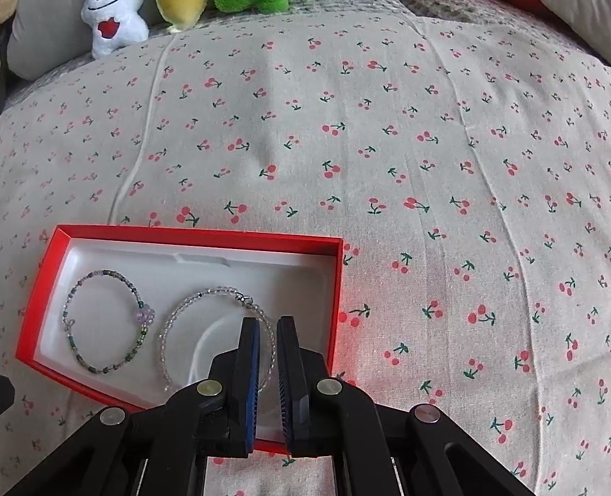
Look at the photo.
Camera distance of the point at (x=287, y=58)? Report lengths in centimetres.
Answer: 25.9cm
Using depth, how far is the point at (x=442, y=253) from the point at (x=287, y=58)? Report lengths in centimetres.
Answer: 22.0cm
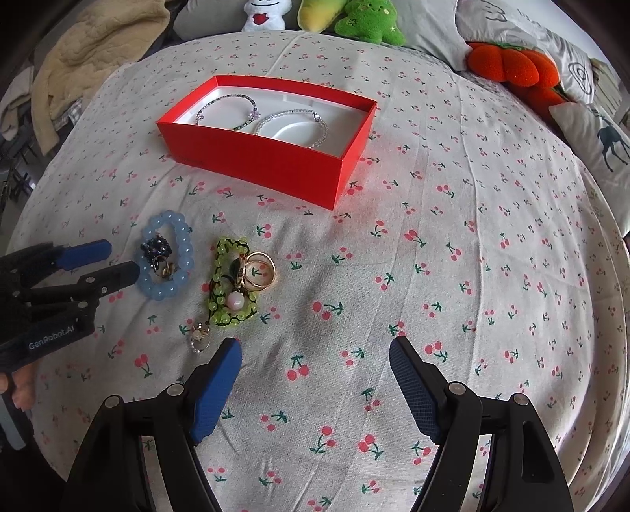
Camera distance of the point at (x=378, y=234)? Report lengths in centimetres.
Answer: 17.3cm
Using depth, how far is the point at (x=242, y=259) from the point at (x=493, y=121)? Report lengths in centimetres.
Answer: 42.0cm
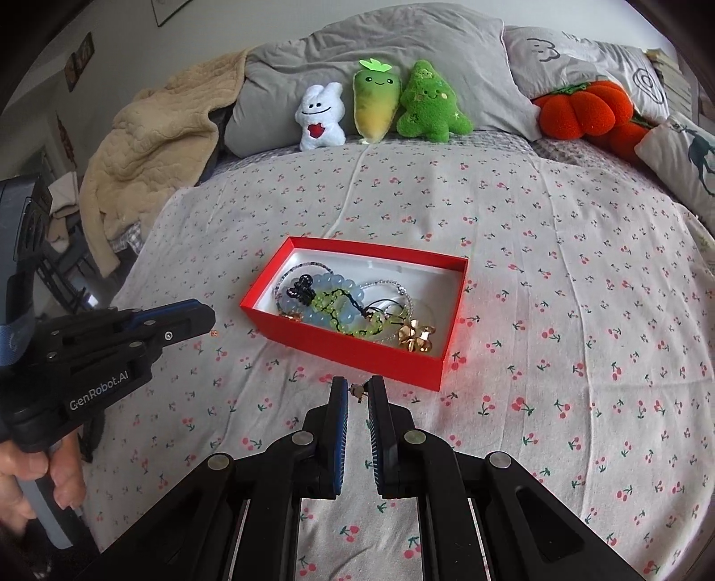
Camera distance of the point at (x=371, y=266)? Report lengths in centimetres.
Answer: 24.3cm
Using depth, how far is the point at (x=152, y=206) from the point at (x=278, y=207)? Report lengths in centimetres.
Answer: 60.0cm
